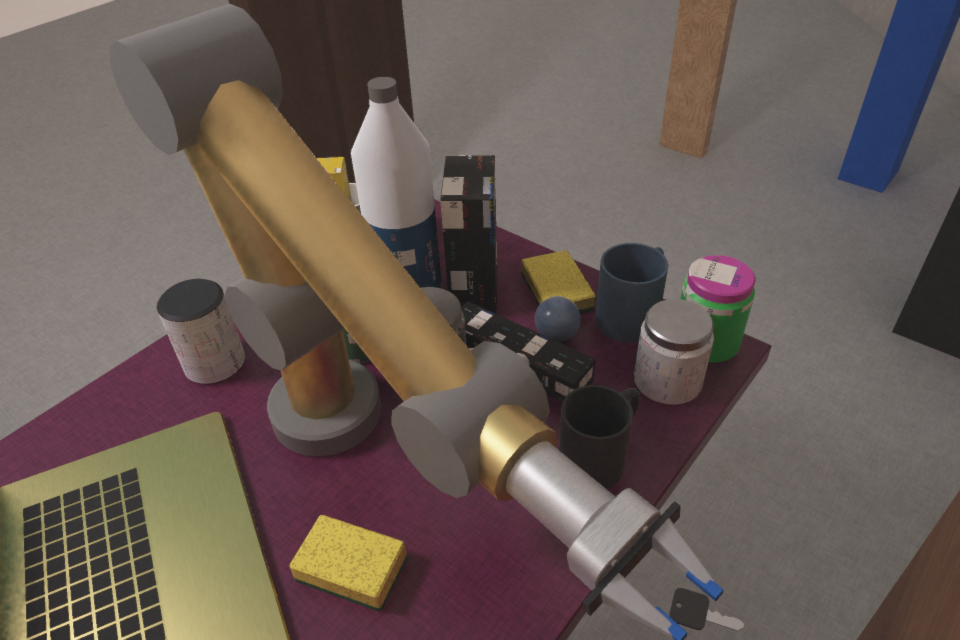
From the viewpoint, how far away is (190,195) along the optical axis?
298.0 cm

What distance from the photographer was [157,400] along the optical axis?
877 millimetres

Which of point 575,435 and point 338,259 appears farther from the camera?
point 575,435

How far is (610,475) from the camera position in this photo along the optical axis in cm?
75.1

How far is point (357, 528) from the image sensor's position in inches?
27.85

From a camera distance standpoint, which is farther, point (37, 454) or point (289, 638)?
point (37, 454)

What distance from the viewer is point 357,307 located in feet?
2.002

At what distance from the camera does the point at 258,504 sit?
76.5cm

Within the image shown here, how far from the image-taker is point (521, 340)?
876 mm

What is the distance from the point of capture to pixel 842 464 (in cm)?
191.6

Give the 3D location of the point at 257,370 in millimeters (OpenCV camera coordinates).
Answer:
(-273, 62, 909)

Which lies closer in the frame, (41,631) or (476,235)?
(41,631)

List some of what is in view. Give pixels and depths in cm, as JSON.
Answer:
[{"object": "mug", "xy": [598, 420], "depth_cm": 79.1}, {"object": "ball", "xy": [557, 318], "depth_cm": 88.9}]

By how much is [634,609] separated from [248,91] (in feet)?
1.642

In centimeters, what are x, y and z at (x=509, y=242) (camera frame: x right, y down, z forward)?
(4.3, -11.3, 108.5)

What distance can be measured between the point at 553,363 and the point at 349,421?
0.237m

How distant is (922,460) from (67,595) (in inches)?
77.31

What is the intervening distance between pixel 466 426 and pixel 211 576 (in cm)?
30.3
